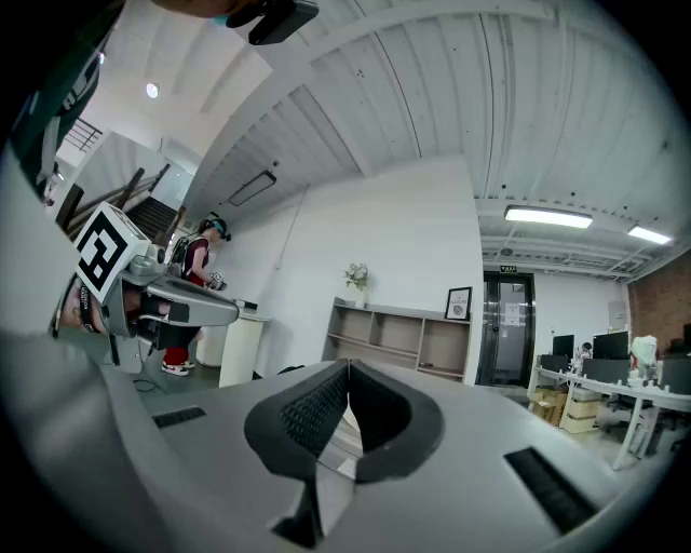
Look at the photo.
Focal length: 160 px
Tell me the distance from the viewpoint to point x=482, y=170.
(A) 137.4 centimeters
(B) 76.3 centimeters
A
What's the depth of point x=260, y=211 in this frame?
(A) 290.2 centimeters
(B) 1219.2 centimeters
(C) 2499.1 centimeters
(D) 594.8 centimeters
A
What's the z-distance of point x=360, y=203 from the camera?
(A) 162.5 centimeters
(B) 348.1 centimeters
A
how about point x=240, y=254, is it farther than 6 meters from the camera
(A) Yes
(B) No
B
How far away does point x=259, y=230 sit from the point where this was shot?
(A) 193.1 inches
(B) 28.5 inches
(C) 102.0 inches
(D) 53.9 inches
C
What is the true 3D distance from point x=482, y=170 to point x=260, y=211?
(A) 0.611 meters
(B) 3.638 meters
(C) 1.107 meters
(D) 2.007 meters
B
